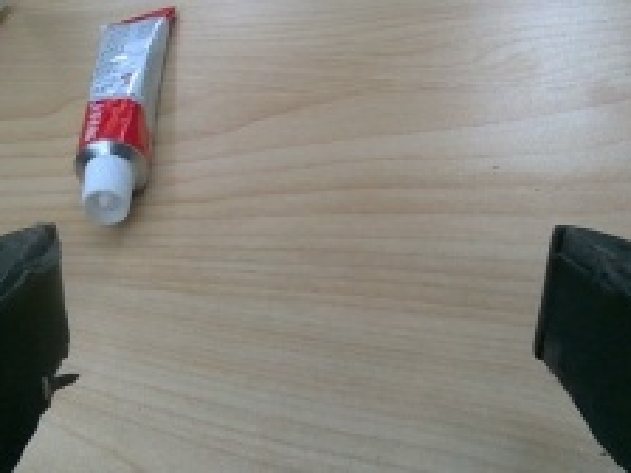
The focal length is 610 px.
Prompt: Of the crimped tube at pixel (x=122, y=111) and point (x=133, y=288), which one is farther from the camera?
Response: The crimped tube at pixel (x=122, y=111)

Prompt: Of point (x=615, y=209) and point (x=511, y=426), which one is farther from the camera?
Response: Point (x=615, y=209)

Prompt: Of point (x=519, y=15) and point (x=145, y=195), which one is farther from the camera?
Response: Point (x=519, y=15)

